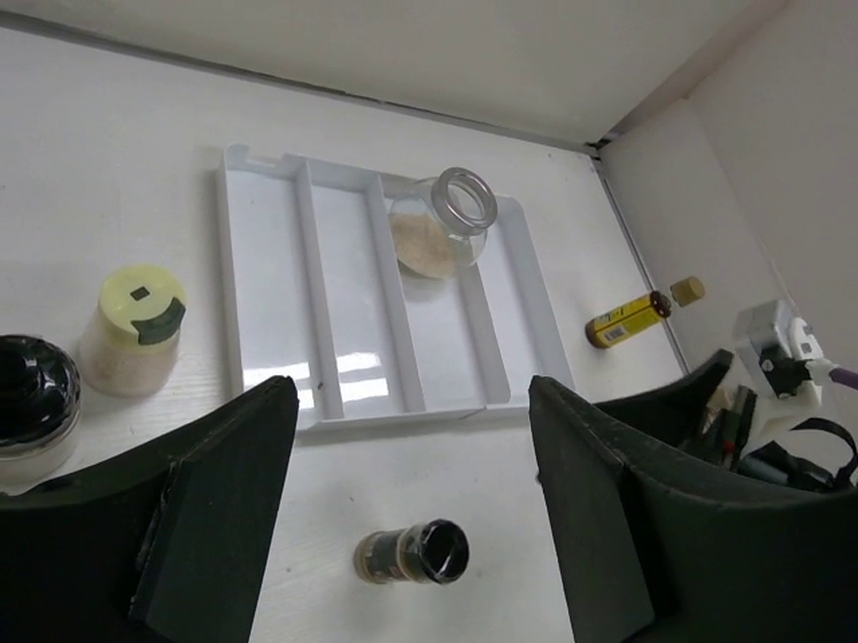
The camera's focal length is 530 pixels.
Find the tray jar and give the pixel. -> (x=449, y=221)
